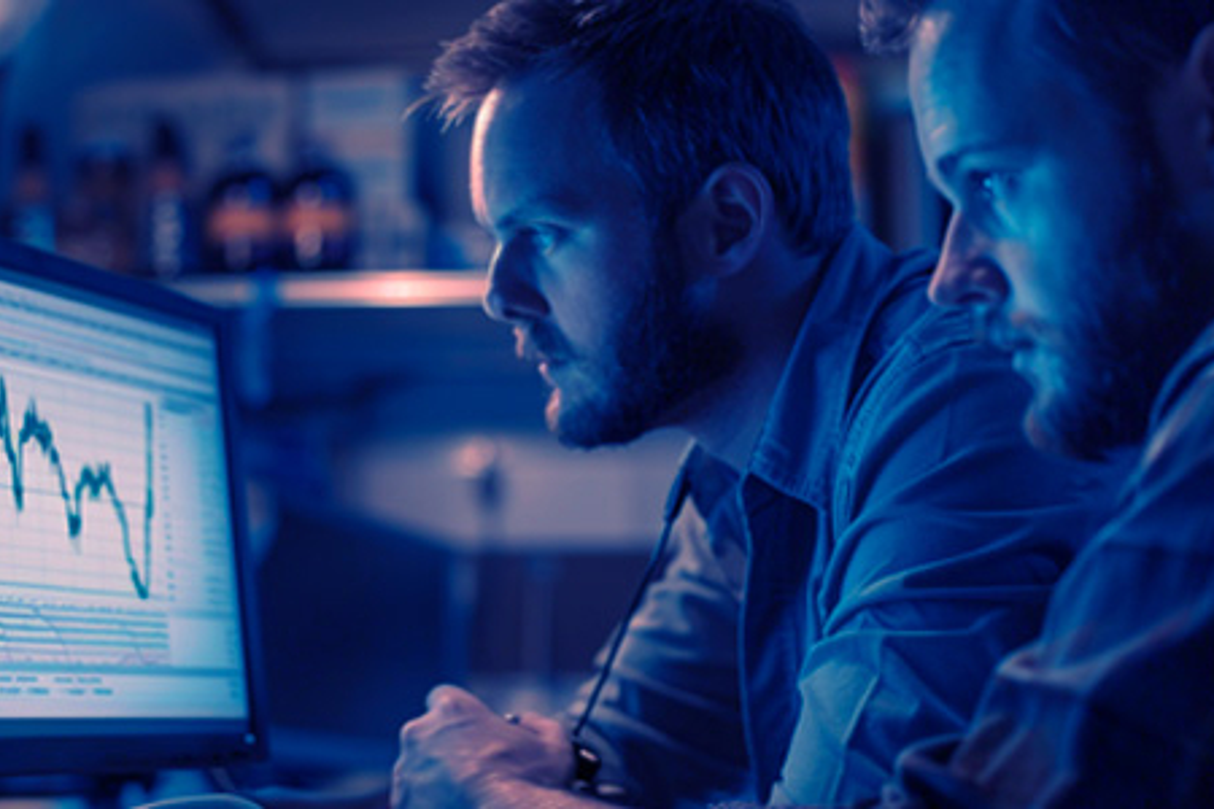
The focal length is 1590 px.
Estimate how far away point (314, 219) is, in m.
2.314
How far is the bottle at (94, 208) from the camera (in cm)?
236.3
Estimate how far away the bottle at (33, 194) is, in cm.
234.4
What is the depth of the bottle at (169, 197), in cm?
233.6
